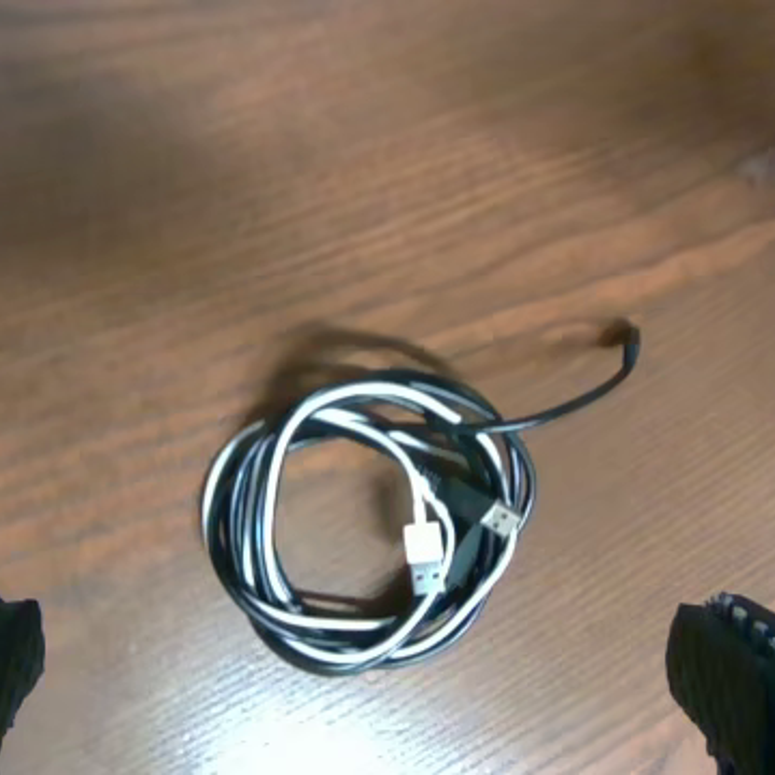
<question>What is the depth gap between the gripper fingertips and the plug at (425, 547), along the approach direction only?
a) 205mm
b) 140mm
c) 95mm
d) 65mm</question>
<answer>b</answer>
<question>For the plug at (425, 547), what's the left/right correction for the gripper?
a) left 25mm
b) right 25mm</question>
<answer>b</answer>
